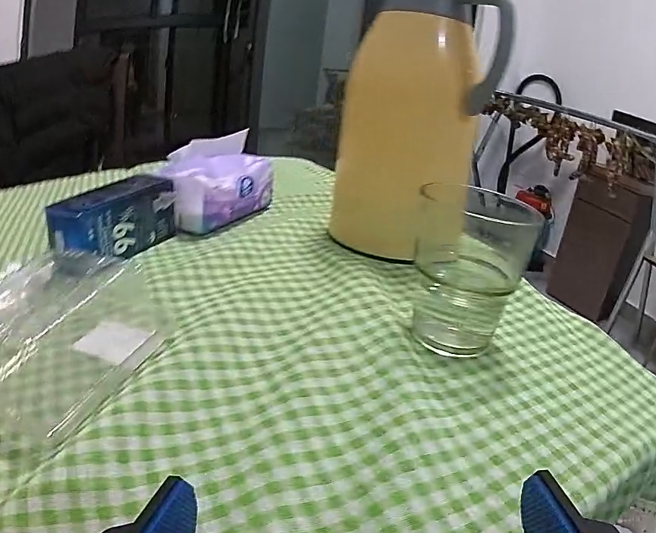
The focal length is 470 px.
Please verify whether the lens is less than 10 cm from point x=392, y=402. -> no
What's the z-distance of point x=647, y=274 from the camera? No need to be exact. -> 169 cm
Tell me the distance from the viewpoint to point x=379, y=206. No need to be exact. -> 44 cm
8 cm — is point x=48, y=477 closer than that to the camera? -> no
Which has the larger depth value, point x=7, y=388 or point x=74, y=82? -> point x=74, y=82
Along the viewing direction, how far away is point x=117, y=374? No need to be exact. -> 26 cm
